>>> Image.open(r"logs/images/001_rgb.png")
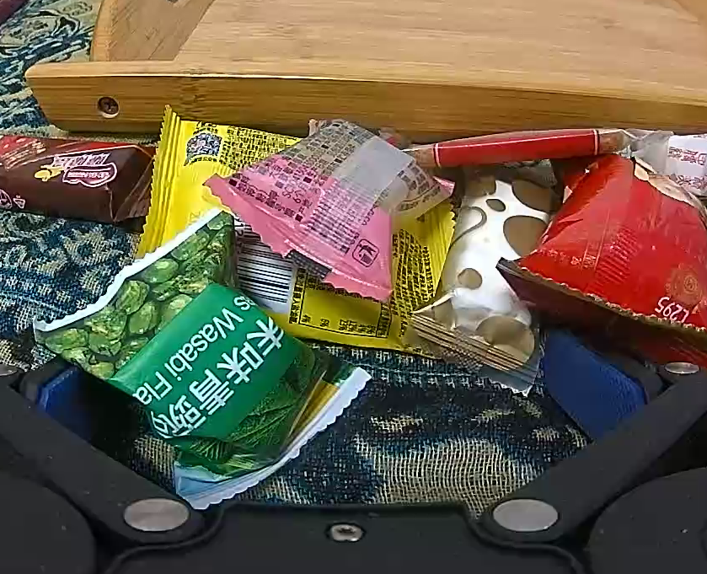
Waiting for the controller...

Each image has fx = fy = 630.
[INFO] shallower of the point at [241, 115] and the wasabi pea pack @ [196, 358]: the wasabi pea pack @ [196, 358]
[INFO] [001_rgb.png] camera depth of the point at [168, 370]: 115 millimeters
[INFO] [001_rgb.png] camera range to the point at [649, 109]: 199 millimeters
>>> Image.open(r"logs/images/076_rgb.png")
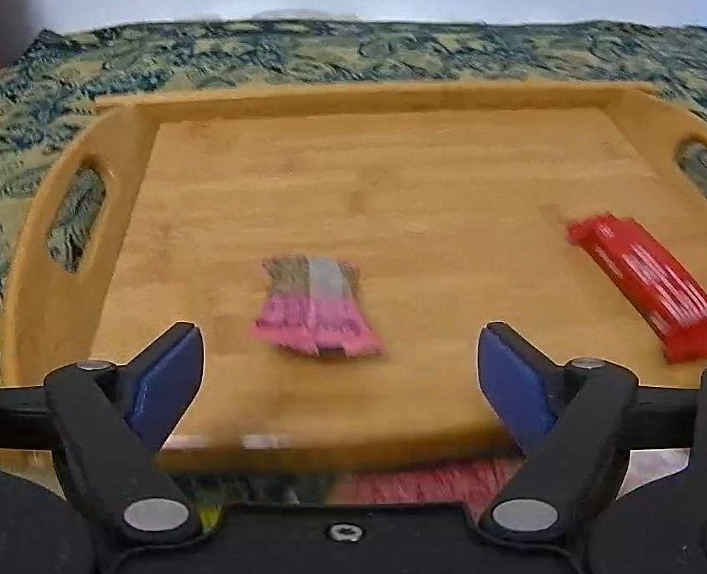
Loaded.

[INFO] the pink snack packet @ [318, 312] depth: 225 millimeters
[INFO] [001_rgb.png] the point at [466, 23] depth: 286 millimeters
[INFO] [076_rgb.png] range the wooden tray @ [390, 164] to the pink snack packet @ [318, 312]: 143 millimeters
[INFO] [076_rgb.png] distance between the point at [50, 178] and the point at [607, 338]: 259 millimeters
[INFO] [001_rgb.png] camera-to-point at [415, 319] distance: 150 millimeters
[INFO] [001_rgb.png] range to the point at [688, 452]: 80 millimeters
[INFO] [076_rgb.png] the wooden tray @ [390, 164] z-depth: 342 millimeters
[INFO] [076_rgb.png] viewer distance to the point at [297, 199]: 317 millimeters
